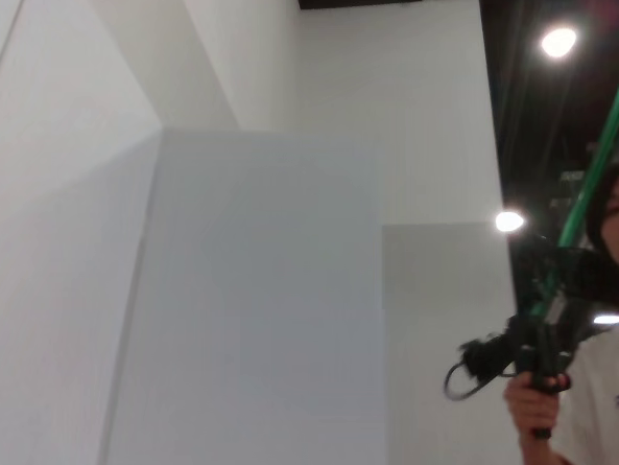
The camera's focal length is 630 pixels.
Give me the depth of the spot at 479,331. Round it.
1.9 m
I'd like the distance from the camera to the spot at 17,23. Round it.
0.8 m
Tell me if the spot at 172,73 is beyond 2 m from the camera. Return a boolean.
False
Tell me the distance from the viewpoint to the spot at 468,20. Round it.
2.5 m
